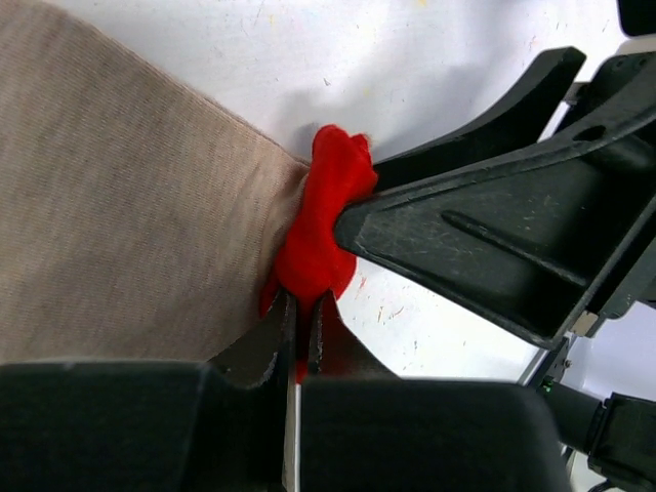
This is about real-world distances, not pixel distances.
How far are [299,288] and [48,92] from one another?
8.7cm

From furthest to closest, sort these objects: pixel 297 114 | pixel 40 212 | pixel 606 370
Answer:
1. pixel 606 370
2. pixel 297 114
3. pixel 40 212

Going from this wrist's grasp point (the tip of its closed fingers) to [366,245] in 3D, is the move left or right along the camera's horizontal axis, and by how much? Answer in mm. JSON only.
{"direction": "right", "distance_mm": 18}

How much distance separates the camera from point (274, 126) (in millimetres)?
142

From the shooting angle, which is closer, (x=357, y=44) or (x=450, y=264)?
(x=450, y=264)

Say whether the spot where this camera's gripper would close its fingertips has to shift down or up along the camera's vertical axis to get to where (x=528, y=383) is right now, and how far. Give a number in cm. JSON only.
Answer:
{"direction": "down", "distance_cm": 13.9}

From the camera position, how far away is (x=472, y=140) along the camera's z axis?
0.532 feet

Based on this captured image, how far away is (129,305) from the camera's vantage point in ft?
0.394

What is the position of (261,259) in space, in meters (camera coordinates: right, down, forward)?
(-0.024, 0.004, 0.150)

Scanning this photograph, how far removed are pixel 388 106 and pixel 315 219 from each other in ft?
0.273

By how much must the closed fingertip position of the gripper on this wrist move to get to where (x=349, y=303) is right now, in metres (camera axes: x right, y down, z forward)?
(0.017, 0.009, 0.046)

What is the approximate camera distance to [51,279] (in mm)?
104

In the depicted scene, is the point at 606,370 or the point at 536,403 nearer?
the point at 536,403

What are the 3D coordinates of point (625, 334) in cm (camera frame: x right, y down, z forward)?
(49.6, 14.2, 65.7)

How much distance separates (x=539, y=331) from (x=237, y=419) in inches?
4.50

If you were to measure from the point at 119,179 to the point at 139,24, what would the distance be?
0.136ft

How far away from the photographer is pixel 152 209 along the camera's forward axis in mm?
118

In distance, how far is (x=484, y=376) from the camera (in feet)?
1.174

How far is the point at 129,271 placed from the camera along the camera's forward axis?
11.8 centimetres

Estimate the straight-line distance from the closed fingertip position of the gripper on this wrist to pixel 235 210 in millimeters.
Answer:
41

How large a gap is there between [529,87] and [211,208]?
5.33 inches

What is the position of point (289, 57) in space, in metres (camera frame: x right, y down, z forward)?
(-0.013, -0.067, 0.140)

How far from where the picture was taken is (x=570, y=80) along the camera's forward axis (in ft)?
0.528

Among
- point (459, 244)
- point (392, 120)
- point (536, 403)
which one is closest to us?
point (536, 403)

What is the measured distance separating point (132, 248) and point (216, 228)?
28mm

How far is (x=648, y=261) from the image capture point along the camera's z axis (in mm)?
124
